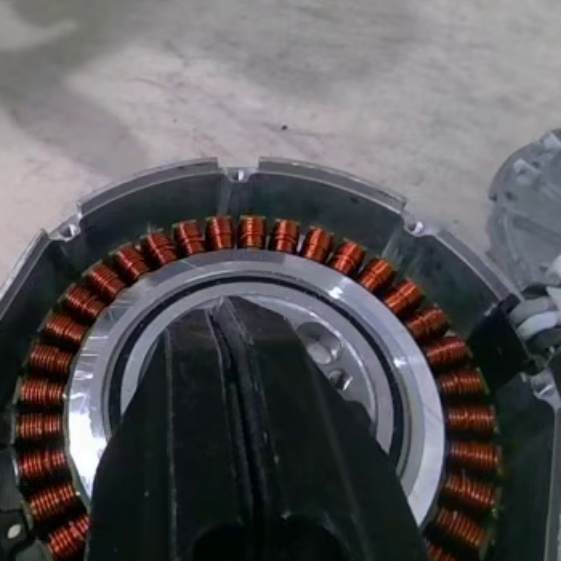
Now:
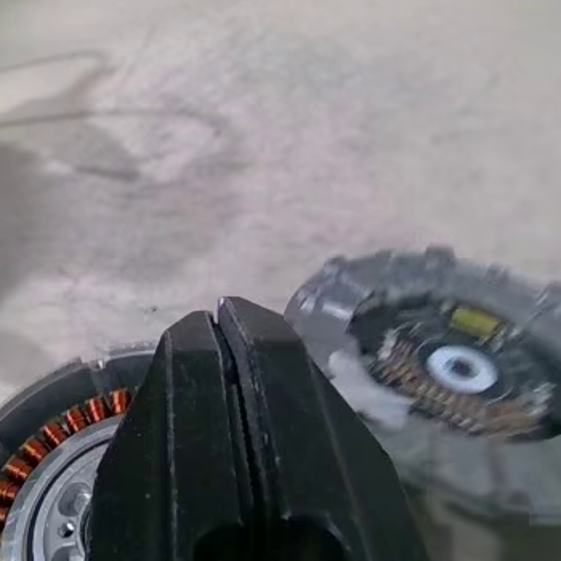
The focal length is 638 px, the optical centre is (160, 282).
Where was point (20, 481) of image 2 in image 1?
[106, 297]
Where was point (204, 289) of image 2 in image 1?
[352, 122]
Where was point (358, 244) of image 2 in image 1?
[556, 125]
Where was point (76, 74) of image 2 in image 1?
out of view
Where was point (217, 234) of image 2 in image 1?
[376, 59]
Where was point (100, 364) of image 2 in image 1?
[240, 175]
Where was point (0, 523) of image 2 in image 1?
[74, 344]
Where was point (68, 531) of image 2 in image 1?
hidden
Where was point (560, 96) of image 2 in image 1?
out of view
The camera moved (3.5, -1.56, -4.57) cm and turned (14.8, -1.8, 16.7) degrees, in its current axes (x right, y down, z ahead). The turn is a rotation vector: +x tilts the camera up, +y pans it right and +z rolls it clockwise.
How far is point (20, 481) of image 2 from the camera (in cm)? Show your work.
Same point in image 1: (106, 297)
Lens distortion: small
With the camera's turn undone = (106, 297) rotated by (-14.8, 1.8, -16.7) degrees = (156, 477)
Disparity in x = 156 − 20 = 136 px
Pixels from centre = 156 − 160 = -4 px
Depth = (focal length × move right − pixels from centre × move ahead) ÷ disparity = (638 × 3.5 − (-4) × (-4.57)) ÷ 136 = (2233 − 18.28) ÷ 136 = 2214.72 ÷ 136 = 16.3 cm
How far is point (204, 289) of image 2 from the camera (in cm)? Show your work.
Same point in image 1: (352, 122)
Lens distortion: small
With the camera's turn undone = (352, 122) rotated by (-14.8, 1.8, -16.7) degrees = (336, 238)
Disparity in x = 336 − 204 = 132 px
Pixels from centre = 336 − 160 = 176 px
Depth = (focal length × move right − pixels from centre × move ahead) ÷ disparity = (638 × 3.5 − 176 × (-4.57)) ÷ 132 = (2233 − (-804.32)) ÷ 132 = 3037.32 ÷ 132 = 23.0 cm
